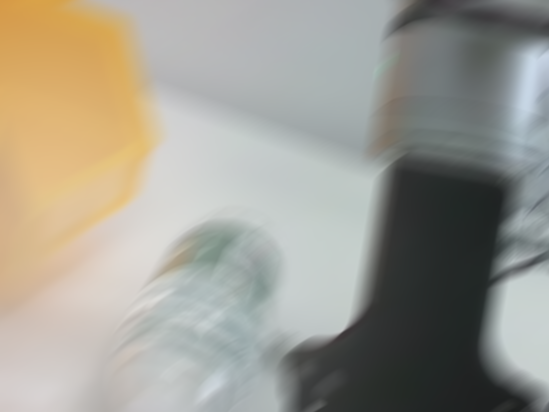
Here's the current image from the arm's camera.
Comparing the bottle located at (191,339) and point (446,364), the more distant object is the bottle located at (191,339).
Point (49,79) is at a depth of 20.1 inches.
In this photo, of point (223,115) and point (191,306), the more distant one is point (223,115).
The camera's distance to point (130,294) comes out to 18.4 inches.
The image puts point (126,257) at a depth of 19.9 inches.
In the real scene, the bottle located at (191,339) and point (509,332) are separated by 11.2 inches, point to point.
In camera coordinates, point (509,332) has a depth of 22.1 inches.
